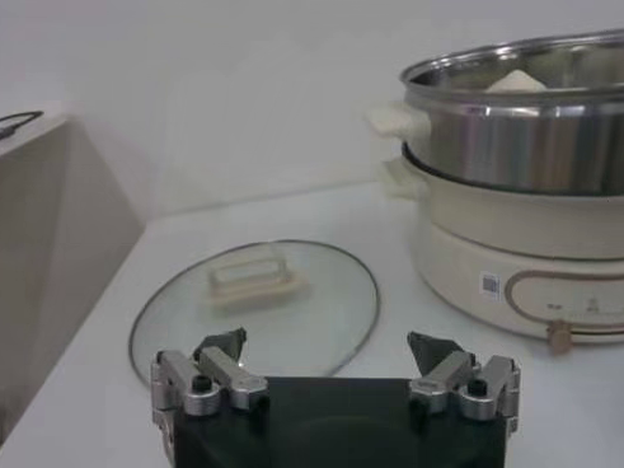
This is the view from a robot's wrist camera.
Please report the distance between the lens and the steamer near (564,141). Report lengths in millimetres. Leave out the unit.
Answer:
278
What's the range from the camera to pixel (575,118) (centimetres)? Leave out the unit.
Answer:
26.9
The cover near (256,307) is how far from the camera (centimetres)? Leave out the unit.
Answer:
47.6
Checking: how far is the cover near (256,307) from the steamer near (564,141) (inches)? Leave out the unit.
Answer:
13.3
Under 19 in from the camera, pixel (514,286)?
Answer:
Yes
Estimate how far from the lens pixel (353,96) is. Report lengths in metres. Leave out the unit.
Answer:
0.671
